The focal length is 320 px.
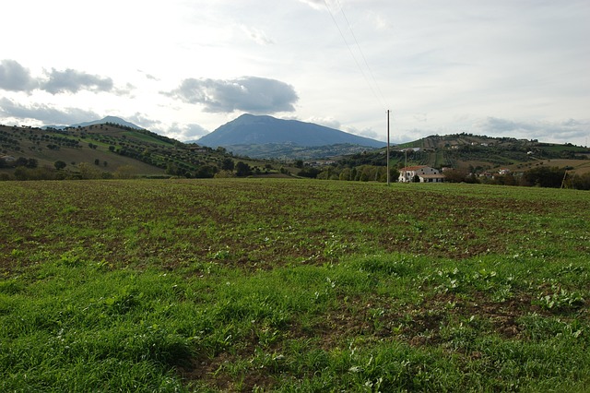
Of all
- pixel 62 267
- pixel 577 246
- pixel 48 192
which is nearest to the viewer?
pixel 62 267

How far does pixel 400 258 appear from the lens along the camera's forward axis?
9.70 metres

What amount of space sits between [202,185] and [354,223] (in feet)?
126

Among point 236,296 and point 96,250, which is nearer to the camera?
point 236,296

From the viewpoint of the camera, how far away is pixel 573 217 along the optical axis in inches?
784

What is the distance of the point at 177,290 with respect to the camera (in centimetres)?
770

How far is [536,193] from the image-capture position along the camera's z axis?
40625 millimetres

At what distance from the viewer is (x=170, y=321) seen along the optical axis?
597 cm

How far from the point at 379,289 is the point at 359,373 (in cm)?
311

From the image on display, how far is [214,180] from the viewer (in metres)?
73.4

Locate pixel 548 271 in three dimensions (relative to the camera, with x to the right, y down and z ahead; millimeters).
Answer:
(6621, 1966, 8445)

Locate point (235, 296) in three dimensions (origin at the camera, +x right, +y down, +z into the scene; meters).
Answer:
(-1.31, 2.20, 7.10)

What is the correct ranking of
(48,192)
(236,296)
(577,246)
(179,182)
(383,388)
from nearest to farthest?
(383,388), (236,296), (577,246), (48,192), (179,182)

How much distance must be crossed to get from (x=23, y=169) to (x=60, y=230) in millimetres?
82954

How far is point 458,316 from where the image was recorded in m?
6.18

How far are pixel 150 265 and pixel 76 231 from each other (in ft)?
27.5

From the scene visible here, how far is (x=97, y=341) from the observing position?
16.8ft

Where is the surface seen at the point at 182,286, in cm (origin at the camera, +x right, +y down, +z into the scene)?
(-273, 217, 781)

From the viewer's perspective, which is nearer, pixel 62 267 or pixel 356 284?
pixel 356 284

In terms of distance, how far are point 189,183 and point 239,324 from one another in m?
56.3

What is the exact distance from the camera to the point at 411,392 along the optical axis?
4266 millimetres

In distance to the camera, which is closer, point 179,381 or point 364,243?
point 179,381

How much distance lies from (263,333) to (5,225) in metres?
18.2
